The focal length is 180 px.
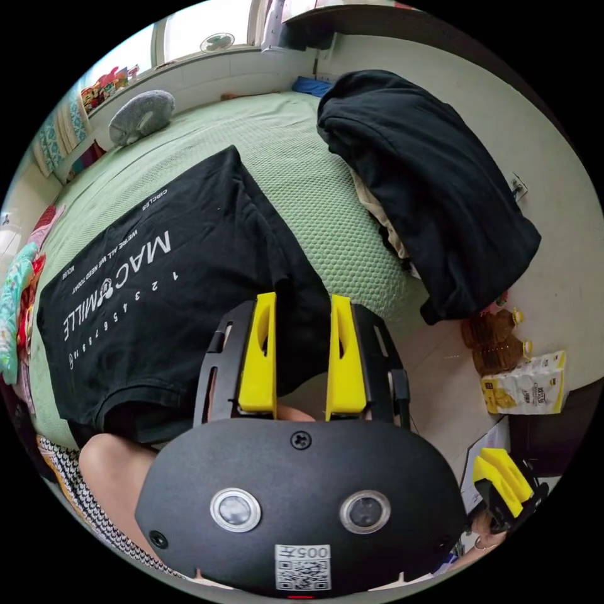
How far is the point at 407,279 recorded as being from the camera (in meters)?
0.225

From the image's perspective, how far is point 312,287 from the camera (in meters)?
0.186

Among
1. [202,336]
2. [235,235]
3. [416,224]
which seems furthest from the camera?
[235,235]

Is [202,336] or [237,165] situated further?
[237,165]

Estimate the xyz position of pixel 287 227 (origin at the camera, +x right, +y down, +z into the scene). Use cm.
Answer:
(-2.1, -10.0, 20.7)

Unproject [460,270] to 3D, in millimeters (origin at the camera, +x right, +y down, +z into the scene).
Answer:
(113, -27, 96)

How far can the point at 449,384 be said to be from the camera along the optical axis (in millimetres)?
769

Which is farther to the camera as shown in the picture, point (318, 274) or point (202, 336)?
point (318, 274)

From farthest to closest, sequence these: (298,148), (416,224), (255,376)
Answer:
(298,148), (416,224), (255,376)

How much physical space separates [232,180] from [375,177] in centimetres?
20.1

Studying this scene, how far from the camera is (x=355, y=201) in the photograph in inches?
9.77

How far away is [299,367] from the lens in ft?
0.594

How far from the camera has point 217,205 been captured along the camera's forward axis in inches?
8.18

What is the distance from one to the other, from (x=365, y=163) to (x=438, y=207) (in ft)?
0.348

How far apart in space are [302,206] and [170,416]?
1.053 ft

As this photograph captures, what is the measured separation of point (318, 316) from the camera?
0.182 metres

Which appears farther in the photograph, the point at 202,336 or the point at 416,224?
the point at 202,336

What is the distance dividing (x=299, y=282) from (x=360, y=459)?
0.164 meters

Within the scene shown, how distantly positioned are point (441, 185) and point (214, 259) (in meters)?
0.237

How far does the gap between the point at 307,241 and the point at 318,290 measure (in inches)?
2.83

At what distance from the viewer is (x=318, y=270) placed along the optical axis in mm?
207

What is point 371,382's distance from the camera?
0.231 ft

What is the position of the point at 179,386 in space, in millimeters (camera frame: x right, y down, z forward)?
(-129, 82, 145)
